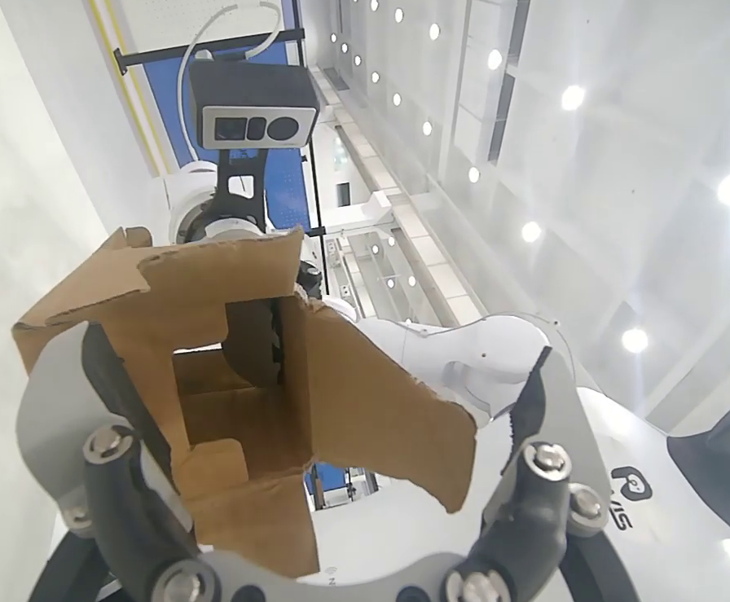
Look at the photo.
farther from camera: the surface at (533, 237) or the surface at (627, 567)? surface at (533, 237)
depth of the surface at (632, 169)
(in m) 3.93
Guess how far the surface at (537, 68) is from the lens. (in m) 4.56
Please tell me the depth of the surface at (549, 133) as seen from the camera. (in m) 4.62
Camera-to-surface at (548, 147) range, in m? 4.67
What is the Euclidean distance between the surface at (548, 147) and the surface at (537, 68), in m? 0.85
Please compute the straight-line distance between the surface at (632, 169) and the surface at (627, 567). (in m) 4.59
